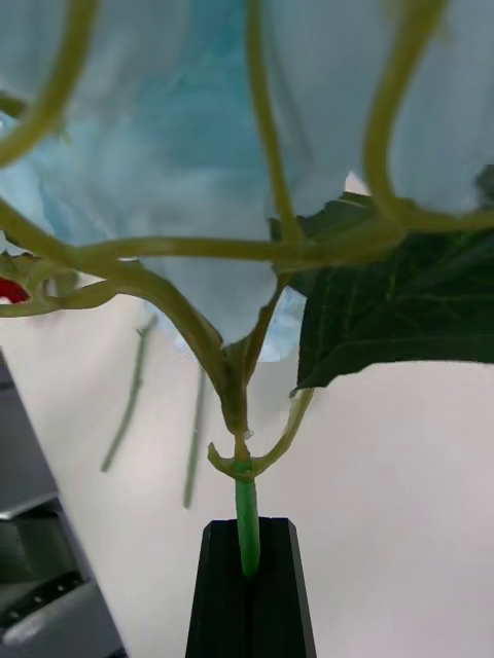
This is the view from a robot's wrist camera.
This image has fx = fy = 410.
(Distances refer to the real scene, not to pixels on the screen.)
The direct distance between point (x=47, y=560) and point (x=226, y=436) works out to 49.2 centimeters.
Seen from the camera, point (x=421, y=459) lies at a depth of 29.1 centimeters.
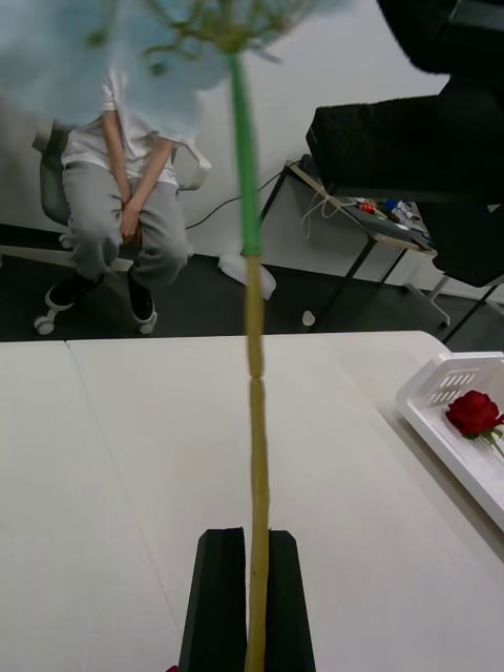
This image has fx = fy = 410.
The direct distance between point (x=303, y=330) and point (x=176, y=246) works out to 120.6 centimeters.
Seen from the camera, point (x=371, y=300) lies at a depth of 322.1 centimeters.
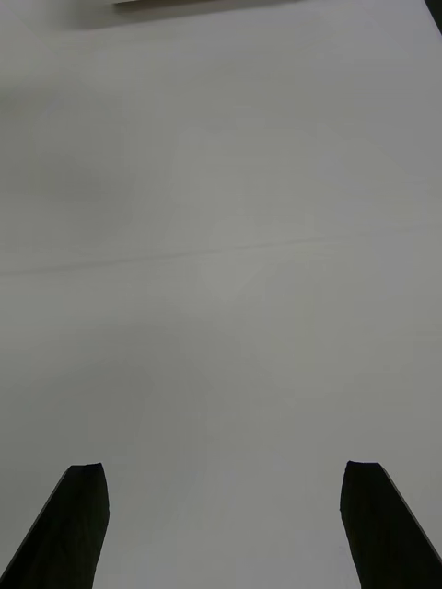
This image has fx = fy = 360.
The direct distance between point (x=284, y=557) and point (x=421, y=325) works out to 25.6 centimeters.
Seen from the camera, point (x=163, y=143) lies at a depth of 45.8 centimeters.
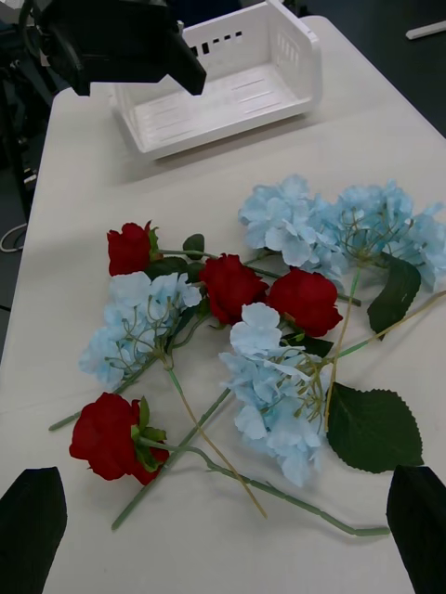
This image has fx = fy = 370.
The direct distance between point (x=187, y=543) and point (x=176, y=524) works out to 1.9 centimeters.
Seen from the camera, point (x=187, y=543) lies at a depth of 33.9 centimeters.
